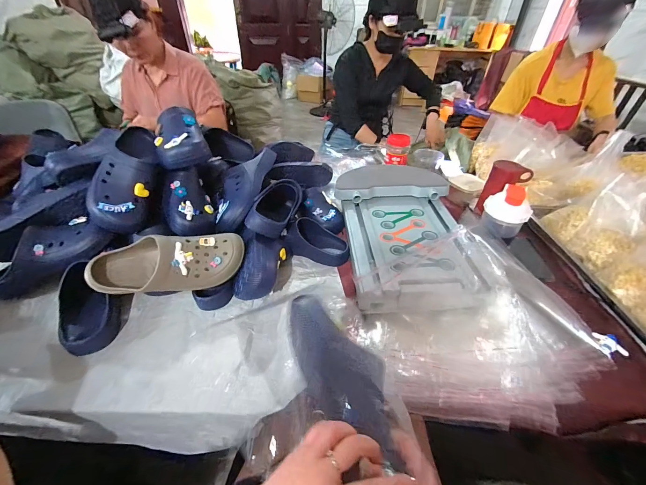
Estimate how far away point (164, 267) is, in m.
0.517
